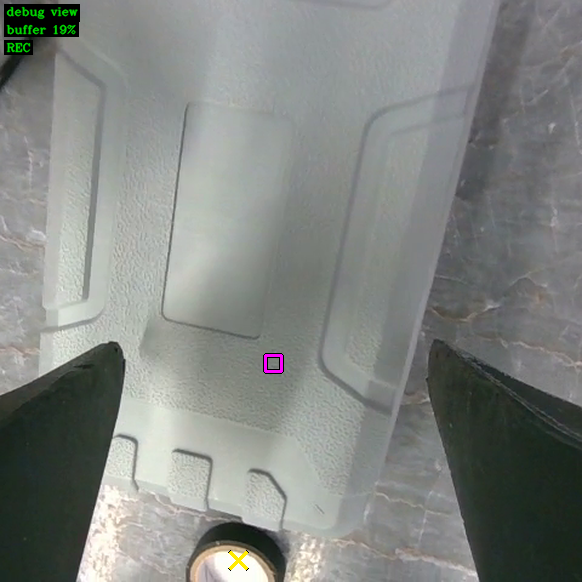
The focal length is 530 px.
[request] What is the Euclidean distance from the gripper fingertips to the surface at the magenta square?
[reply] 0.7 centimeters
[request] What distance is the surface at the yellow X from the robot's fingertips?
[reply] 12.0 centimeters
